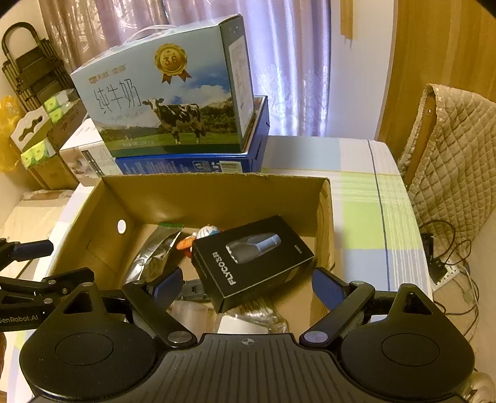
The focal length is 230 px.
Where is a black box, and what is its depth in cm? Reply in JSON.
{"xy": [251, 263], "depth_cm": 24.6}
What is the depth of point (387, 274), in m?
0.294
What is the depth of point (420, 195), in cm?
45.7
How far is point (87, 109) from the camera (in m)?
0.307
